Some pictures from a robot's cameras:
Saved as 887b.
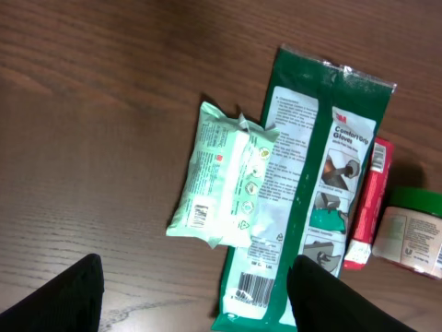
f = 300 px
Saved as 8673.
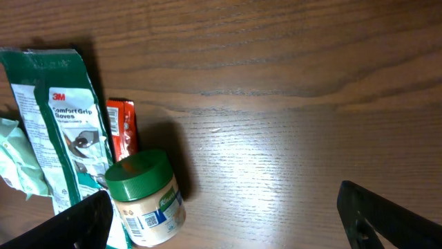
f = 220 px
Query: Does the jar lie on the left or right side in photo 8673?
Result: left
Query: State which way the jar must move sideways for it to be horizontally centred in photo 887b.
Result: left
